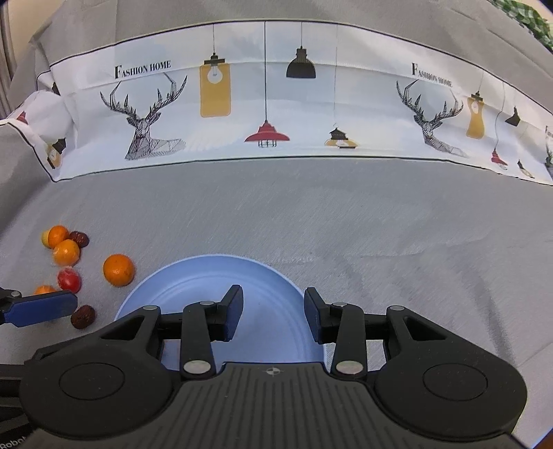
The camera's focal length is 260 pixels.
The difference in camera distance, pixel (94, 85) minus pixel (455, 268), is 10.8 cm.
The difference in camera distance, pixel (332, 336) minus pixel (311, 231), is -22.0 cm.
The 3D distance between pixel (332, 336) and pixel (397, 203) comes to 31.4 cm.
